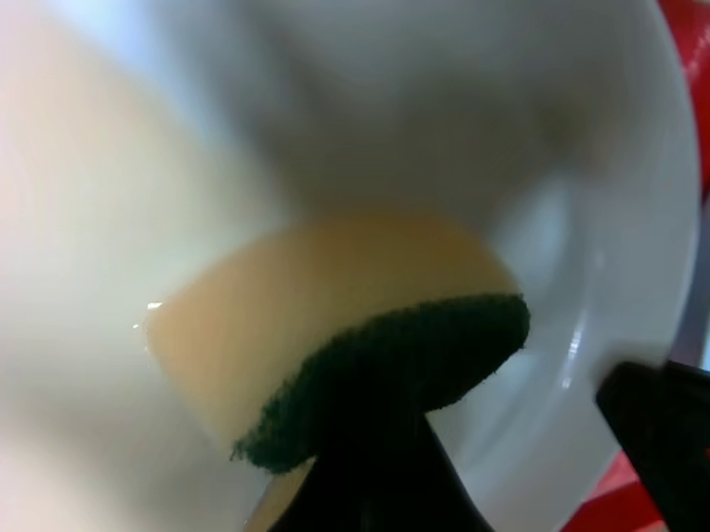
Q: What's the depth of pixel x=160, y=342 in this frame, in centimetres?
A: 8.2cm
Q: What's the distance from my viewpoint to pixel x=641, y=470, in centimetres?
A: 10.9cm
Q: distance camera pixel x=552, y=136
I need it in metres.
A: 0.084m
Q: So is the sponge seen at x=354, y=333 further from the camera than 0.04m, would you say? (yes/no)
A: Yes
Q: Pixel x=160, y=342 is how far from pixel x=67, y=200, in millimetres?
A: 27mm
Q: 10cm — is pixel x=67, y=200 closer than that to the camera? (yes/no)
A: Yes
